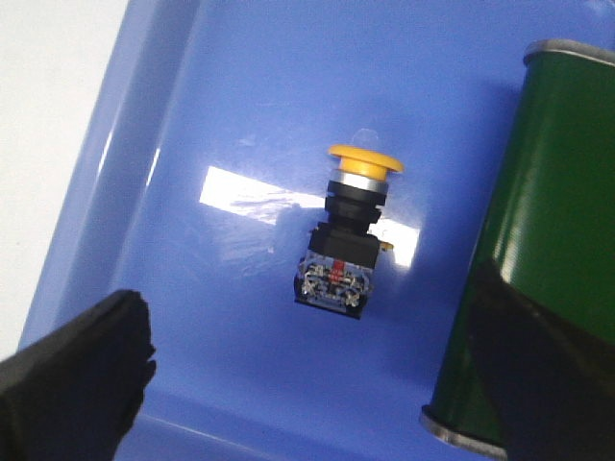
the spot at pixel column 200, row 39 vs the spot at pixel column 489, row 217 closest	The spot at pixel column 489, row 217.
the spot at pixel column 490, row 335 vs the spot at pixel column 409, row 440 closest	The spot at pixel column 490, row 335.
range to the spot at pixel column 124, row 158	240 mm.
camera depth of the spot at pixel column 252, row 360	252 mm.
